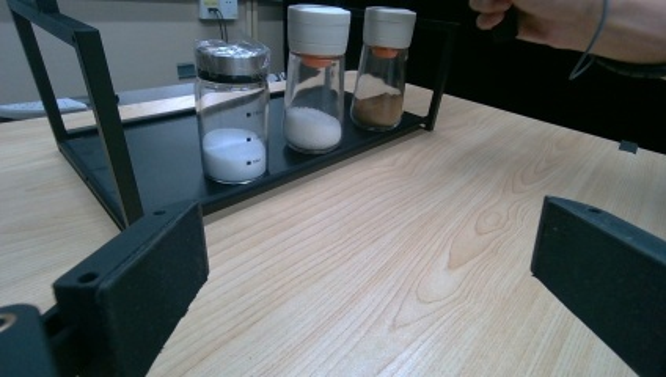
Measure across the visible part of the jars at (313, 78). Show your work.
Real size ≈ 5.8 cm
Edges: (288, 78), (343, 80)
Size in the image = √((343 - 288)² + (80 - 78)²) = 55 px
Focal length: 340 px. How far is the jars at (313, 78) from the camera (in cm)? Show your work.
Depth = focal length · real size / size in the image = 340 · 5.8 / 55 = 35.9 cm
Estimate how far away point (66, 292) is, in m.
0.06
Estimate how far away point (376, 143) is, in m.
0.42
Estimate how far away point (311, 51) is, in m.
0.33
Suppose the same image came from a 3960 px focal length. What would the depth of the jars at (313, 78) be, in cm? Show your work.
Depth = focal length · real size / size in the image = 3960 · 5.8 / 55 = 417.6 cm
